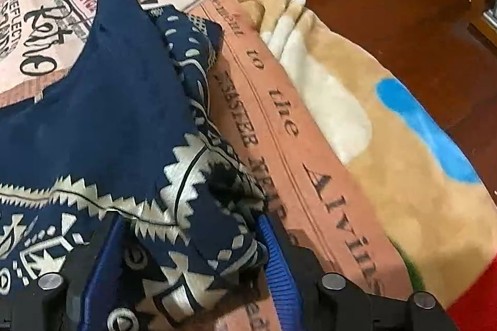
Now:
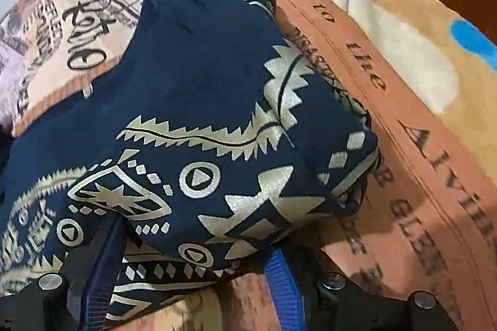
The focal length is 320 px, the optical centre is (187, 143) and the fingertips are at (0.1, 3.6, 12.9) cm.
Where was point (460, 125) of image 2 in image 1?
[363, 176]
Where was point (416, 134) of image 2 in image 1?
[317, 178]
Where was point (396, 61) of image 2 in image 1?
[315, 110]
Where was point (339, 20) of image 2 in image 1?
[268, 68]
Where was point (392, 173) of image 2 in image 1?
[286, 211]
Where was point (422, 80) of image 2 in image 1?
[336, 130]
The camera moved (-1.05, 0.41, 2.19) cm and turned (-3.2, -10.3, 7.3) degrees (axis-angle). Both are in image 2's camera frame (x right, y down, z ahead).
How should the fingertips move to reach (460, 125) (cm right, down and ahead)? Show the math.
In image 1: (363, 176)
Lens distortion: too large to triangulate
Depth ≈ 11.0 cm
Right of the camera ≈ 13.0 cm
Down from the camera ≈ -0.8 cm
Offset = (right, down, depth) - fingertips = (13.0, -0.8, 11.0) - (0.1, 3.6, 12.9) = (12.9, -4.4, -1.9) cm
Between the fingers? no
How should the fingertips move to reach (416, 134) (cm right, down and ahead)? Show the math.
In image 1: (317, 178)
Lens distortion: too large to triangulate
Depth ≈ 11.8 cm
Right of the camera ≈ 10.4 cm
Down from the camera ≈ -0.4 cm
Offset = (right, down, depth) - fingertips = (10.4, -0.4, 11.8) - (0.1, 3.6, 12.9) = (10.3, -4.0, -1.1) cm
Between the fingers? no
